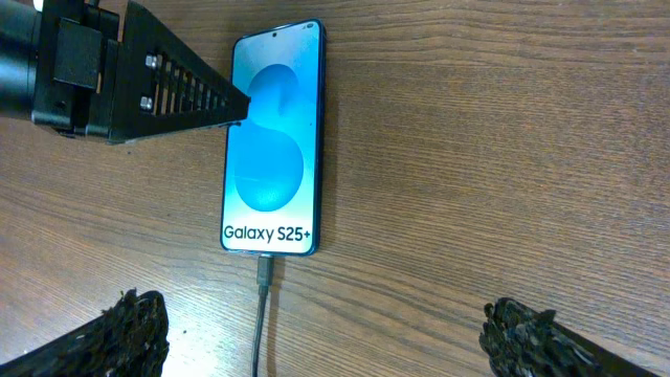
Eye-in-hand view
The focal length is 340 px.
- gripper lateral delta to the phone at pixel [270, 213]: Left by 0.04 meters
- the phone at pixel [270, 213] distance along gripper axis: 0.13 meters
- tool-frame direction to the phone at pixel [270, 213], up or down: Down
